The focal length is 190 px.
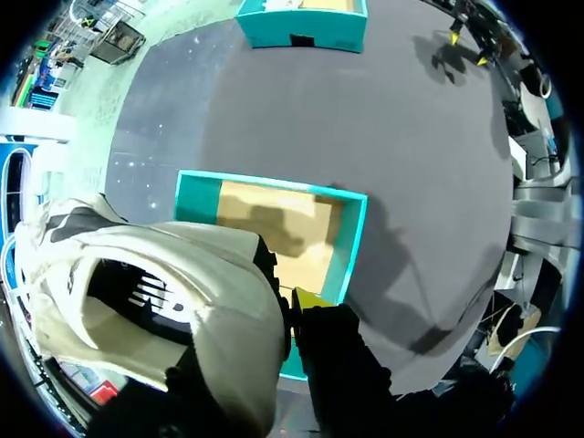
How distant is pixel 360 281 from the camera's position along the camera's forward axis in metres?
0.392

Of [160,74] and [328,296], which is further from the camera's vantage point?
[160,74]

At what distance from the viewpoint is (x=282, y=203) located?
0.399 meters

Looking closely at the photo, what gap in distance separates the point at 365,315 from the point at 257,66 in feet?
2.234

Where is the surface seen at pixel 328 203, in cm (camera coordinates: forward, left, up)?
(38.3, -8.6, 2.9)

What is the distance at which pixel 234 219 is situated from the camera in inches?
16.42

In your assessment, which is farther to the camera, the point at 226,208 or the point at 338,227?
the point at 226,208

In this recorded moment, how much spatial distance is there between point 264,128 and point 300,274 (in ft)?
1.085

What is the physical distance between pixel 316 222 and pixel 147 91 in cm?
71.9

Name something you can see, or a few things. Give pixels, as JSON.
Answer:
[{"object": "cream shoe", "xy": [156, 306]}]

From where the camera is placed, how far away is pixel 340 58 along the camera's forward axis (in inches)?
13.72

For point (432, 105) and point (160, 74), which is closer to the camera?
point (432, 105)

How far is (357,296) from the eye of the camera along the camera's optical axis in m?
0.396

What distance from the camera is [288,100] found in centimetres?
38.1

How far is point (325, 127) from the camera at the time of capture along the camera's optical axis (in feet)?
1.232

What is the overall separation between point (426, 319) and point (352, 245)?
395 mm

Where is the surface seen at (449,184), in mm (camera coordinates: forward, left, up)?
(336, -396, 81)

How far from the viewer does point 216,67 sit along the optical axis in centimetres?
39.8
